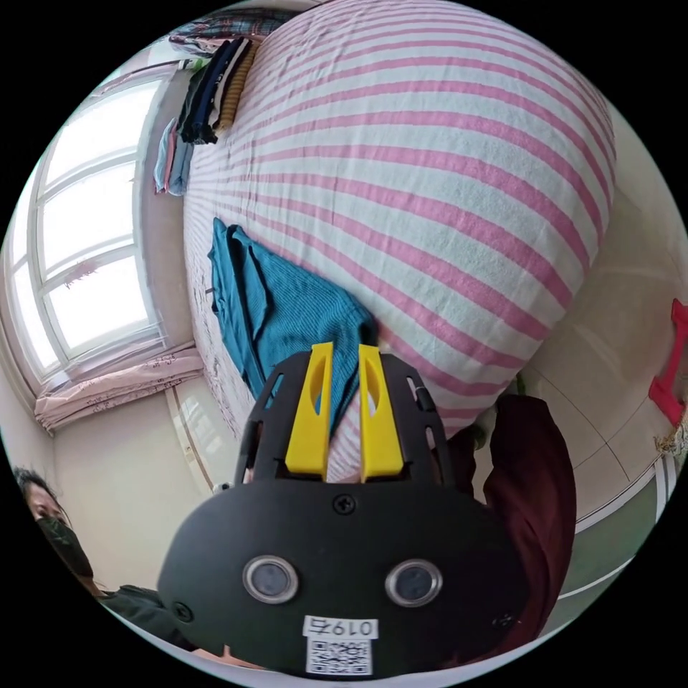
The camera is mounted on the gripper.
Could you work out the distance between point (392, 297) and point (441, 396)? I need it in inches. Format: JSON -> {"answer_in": 3.7}
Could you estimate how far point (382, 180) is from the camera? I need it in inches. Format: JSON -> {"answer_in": 4.9}
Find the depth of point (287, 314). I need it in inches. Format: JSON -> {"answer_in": 11.7}
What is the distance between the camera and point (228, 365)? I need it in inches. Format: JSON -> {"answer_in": 34.4}
